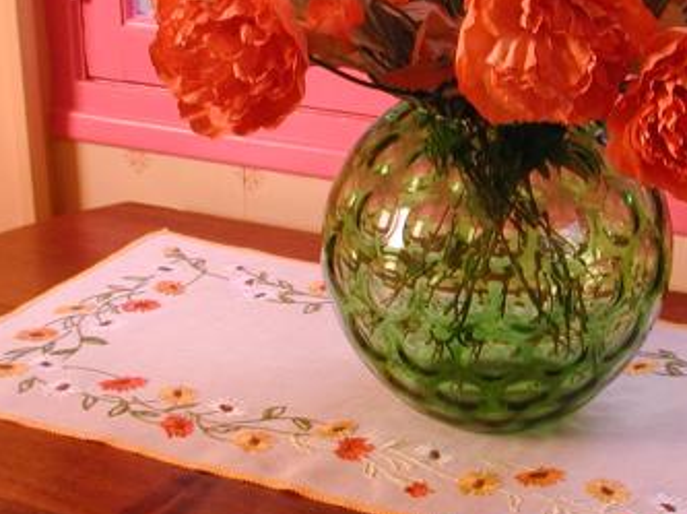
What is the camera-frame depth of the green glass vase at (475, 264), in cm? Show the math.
Edges: (321, 259), (672, 259)
Physical size across the view ≈ 25.9 cm
Size in pixels = 672 - 321 = 351 px
Focal length ≈ 1500 px
Distance = focal length · physical size / size in pixels = 1500 · 25.9 / 351 = 110.7 cm
